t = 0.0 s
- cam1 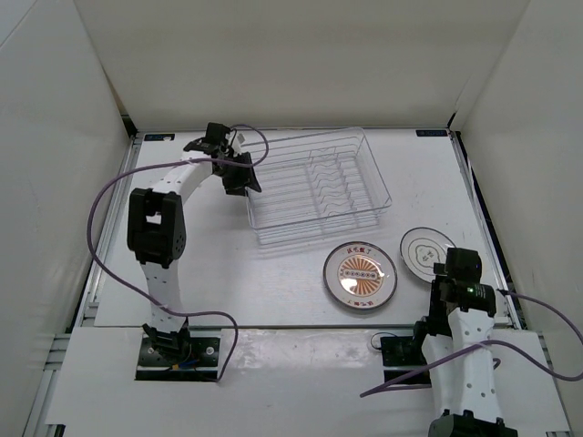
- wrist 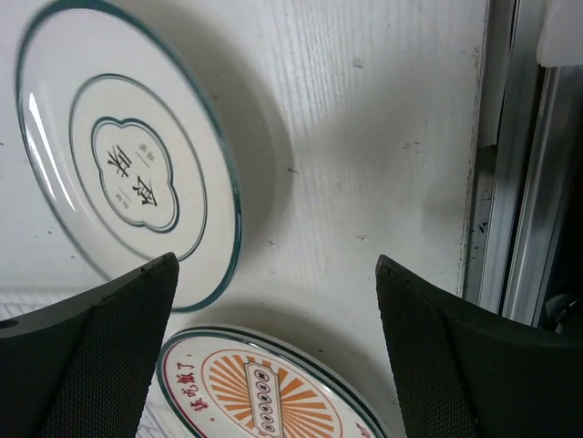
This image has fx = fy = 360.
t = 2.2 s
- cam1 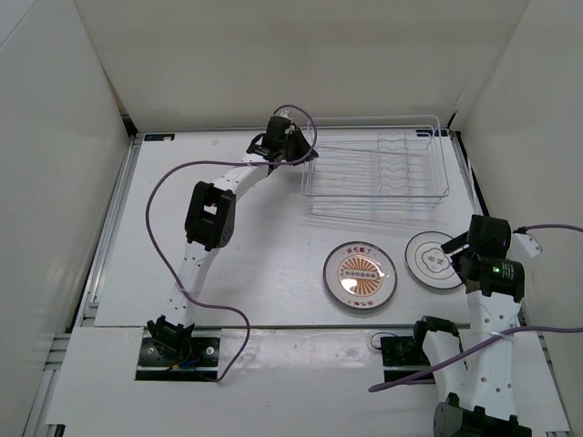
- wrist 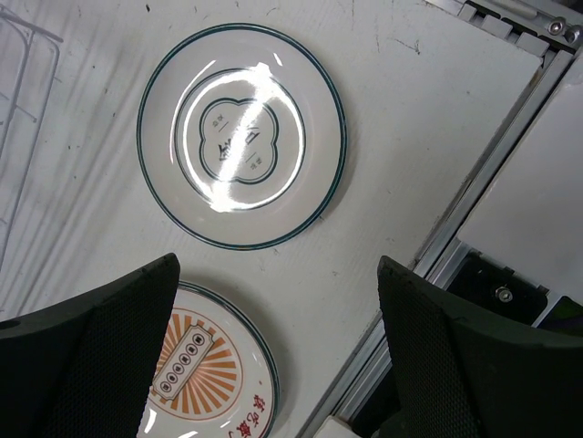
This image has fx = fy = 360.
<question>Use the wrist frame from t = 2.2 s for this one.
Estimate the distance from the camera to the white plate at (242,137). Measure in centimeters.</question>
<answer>30.6</answer>
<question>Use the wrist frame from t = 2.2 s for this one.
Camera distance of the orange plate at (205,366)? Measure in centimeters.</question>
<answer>35.0</answer>
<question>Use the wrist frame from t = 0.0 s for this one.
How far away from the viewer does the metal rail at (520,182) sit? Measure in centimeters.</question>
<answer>14.6</answer>
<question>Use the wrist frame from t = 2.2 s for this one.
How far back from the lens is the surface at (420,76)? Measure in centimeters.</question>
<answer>26.8</answer>
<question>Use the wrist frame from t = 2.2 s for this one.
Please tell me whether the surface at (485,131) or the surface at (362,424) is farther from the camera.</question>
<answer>surface at (362,424)</answer>
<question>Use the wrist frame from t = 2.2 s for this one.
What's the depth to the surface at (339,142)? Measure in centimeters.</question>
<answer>29.0</answer>
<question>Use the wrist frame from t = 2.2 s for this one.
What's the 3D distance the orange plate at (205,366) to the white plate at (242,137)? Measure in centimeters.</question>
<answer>22.3</answer>
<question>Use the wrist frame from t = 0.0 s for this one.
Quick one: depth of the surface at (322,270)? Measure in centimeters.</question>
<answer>21.0</answer>
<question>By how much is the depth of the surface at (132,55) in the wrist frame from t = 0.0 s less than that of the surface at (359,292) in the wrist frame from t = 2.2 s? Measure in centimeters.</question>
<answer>12.5</answer>
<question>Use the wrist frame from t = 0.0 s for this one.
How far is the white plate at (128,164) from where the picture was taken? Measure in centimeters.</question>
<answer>23.0</answer>
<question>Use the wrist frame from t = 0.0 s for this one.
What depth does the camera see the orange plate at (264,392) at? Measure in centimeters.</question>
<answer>28.4</answer>
